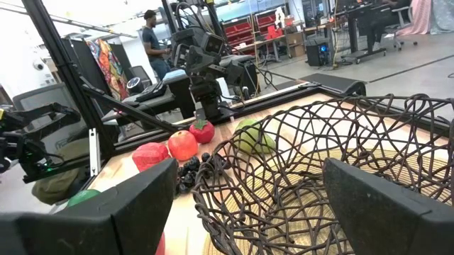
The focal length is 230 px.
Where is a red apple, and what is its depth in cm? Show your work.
Position in the image: (181, 144)
Edges: (170, 151), (195, 139)
Size in the image = √((195 - 170)² + (151 - 139)²) = 28 px
Actual size ≈ 6.8 cm
Depth = focal length × actual size / size in the image = 230 × 6.8 / 28 = 55.9 cm
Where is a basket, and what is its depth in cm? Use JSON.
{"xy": [267, 215], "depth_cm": 30.5}
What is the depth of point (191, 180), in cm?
43.5
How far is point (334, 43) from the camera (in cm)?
507.5
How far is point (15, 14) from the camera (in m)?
3.311
